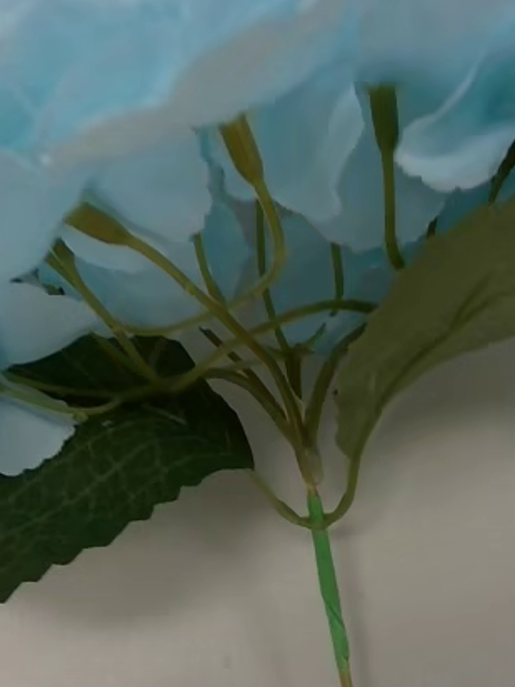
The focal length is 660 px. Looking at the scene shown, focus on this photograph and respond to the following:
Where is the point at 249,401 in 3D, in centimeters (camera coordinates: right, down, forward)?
(-0.2, 1.5, 16.7)

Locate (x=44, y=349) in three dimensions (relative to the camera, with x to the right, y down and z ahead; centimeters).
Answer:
(-4.1, 0.1, 12.4)

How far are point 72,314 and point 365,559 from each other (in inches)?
3.88

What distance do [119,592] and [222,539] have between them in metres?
0.03

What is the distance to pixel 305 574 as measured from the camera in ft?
0.54

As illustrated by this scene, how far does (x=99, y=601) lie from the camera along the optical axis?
160 mm

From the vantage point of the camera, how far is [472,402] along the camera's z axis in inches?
6.78

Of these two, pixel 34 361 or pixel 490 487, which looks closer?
pixel 34 361

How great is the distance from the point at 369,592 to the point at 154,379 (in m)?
0.08

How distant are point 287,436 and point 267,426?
14 mm

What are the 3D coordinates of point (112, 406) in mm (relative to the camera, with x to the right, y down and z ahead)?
(-29, 13, 129)

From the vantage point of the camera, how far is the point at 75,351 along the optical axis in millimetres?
133

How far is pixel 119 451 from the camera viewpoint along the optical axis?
4.75 inches

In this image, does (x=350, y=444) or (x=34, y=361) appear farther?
(x=350, y=444)

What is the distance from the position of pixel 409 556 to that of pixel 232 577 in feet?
0.15

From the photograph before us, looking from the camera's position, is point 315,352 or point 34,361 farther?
point 315,352

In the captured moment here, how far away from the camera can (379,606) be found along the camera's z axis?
0.17m

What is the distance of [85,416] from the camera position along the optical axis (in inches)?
4.94

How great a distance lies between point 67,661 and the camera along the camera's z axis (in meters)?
0.16

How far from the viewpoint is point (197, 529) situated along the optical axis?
163 mm

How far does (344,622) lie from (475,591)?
3.6cm
